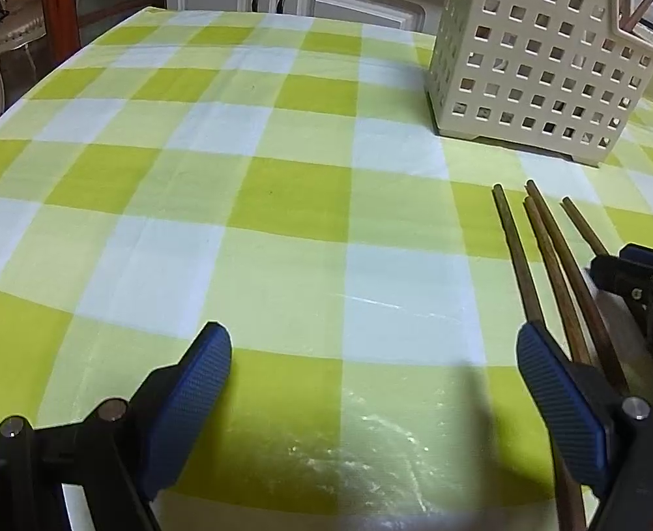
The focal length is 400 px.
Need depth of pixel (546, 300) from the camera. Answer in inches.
6.6
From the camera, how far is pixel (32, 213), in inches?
7.0
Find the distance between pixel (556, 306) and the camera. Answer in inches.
6.6
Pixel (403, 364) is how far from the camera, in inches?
5.8
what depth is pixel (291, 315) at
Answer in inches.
6.2
